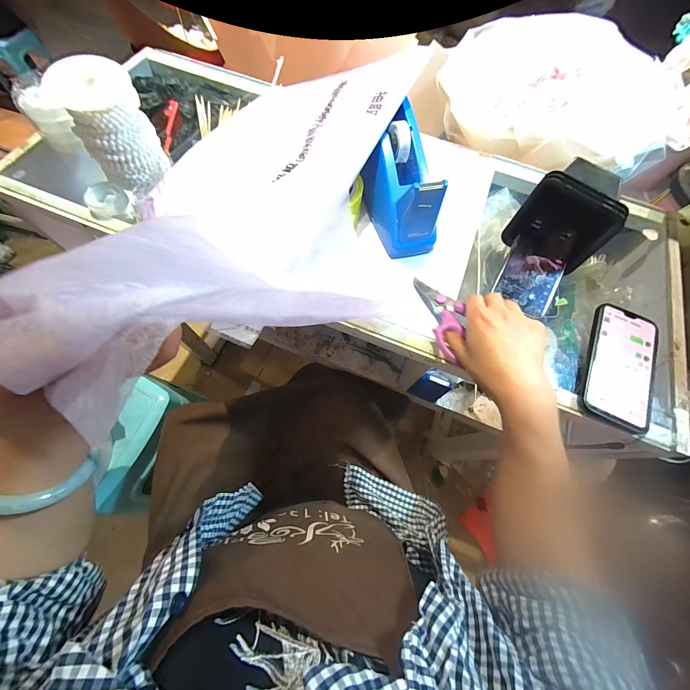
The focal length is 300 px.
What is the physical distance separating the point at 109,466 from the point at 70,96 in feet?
1.961

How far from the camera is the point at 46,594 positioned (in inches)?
8.54

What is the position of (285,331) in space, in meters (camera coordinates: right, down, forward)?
(-0.110, -0.025, 0.559)

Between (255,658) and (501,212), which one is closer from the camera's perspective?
(255,658)

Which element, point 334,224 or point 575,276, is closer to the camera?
point 334,224

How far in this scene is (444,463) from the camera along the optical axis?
3.414 feet

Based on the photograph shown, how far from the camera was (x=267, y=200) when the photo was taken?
378mm

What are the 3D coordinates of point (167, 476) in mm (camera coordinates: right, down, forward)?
(-293, 217, 497)

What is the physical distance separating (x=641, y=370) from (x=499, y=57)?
0.763 metres

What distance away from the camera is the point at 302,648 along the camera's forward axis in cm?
19.2

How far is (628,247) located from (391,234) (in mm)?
451

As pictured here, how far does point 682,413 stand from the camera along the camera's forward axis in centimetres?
35.9

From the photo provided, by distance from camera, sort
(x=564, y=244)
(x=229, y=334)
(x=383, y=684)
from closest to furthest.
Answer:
(x=383, y=684)
(x=229, y=334)
(x=564, y=244)

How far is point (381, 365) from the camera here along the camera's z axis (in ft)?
1.768

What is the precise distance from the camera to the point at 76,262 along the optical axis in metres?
0.149

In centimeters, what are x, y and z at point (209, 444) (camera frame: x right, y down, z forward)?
(-23.9, 17.6, 53.2)

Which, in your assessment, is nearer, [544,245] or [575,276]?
[544,245]

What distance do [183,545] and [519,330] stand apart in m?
0.325

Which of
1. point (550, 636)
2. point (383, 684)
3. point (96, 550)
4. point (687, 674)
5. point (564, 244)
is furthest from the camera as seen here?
point (96, 550)

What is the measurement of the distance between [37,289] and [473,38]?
3.359 feet

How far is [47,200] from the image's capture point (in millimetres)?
436

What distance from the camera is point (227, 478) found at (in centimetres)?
50.7

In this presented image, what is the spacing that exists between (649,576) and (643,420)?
1.970 feet
